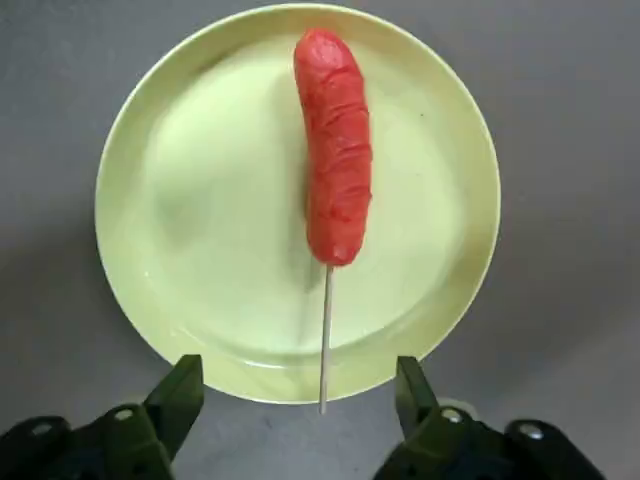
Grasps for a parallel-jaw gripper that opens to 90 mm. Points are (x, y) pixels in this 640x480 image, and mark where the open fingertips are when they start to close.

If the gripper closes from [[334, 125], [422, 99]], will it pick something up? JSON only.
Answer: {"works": false, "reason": "finger_hits_object"}

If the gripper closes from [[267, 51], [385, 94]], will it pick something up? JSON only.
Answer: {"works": true}

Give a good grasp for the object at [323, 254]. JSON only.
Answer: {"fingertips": [[279, 159], [383, 150]]}

